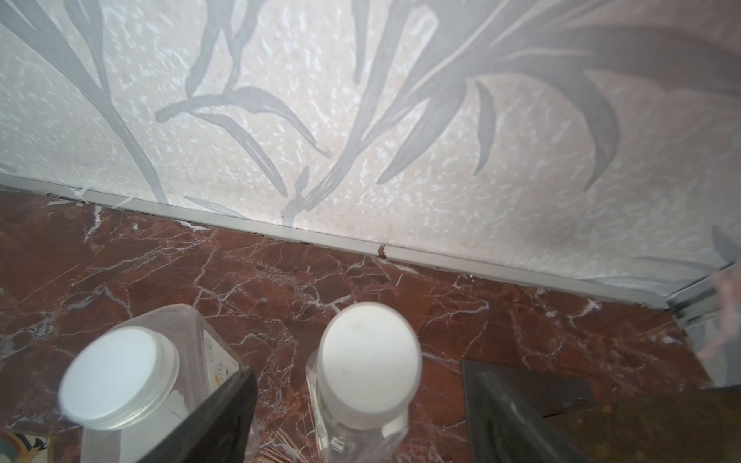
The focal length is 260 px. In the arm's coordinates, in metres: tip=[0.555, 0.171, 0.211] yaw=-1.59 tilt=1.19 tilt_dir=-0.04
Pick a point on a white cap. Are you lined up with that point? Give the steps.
White cap: pixel (112, 372)
Spot straight below the gripper: (363, 382)
Offset right in the picture ≈ -0.115 m
Offset up in the picture ≈ 0.009 m
Picture right, in the arm's axes = (cos(yaw), sin(yaw)) = (cos(-1.59), sin(-1.59)) = (-0.019, -1.000)
Picture up, in the arm's axes = (-sin(yaw), cos(yaw)) = (1.000, -0.019)
Move = offset right × picture right + offset up × picture up = -0.115 × (-0.019, -1.000) + 0.009 × (1.000, -0.019) = (0.011, 0.115) m
Target = tip + move = (0.555, 0.171) + (0.011, 0.115) = (0.566, 0.286) m
Length of the move = √(0.011² + 0.115²) = 0.116 m
Lined up (within 0.02 m)? 0.116 ≥ 0.02, so no
